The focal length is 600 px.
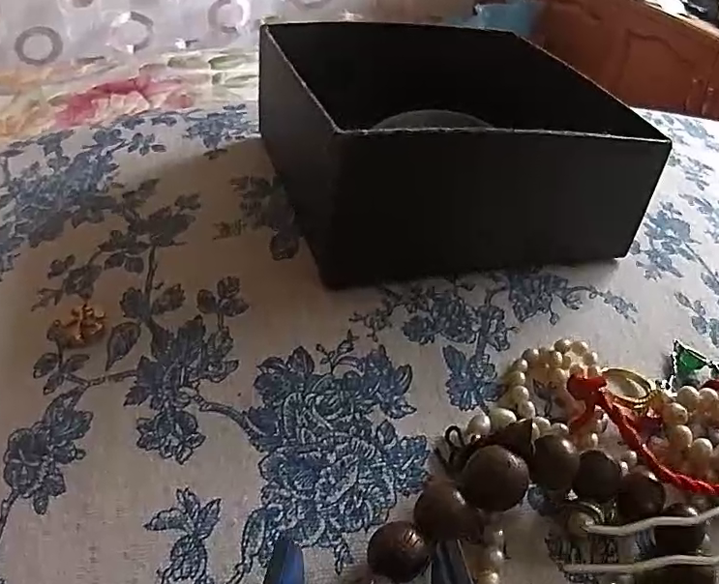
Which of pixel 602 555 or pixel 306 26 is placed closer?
pixel 602 555

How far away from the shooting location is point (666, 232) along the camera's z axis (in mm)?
256

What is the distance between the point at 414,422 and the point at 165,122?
8.63 inches

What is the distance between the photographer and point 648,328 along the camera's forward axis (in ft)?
0.653

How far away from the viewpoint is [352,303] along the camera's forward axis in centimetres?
19.3

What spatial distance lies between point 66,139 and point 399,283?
20.0cm

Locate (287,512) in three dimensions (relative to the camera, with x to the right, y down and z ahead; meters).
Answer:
(-0.017, 0.052, 0.133)

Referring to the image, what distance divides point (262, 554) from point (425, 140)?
0.118 metres

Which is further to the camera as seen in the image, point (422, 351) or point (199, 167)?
point (199, 167)

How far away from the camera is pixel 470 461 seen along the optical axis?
0.131m

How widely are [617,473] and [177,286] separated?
146mm

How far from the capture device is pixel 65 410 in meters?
0.150

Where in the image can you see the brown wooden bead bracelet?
(468,525)

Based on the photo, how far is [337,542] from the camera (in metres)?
0.128

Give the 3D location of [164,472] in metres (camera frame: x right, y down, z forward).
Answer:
(-0.049, 0.044, 0.138)

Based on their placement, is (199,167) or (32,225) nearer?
(32,225)

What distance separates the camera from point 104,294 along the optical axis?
0.189 metres

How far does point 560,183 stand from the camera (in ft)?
0.628
